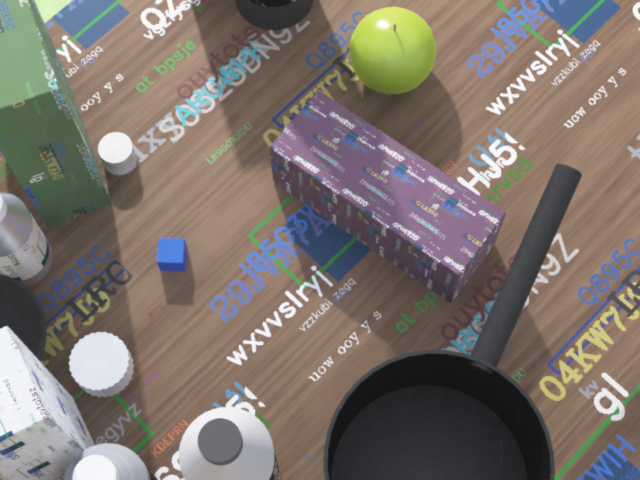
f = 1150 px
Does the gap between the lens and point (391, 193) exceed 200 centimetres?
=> No
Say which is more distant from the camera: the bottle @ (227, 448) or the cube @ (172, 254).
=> The cube
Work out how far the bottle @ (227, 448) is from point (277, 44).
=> 44.6 centimetres
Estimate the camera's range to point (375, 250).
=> 100.5 centimetres
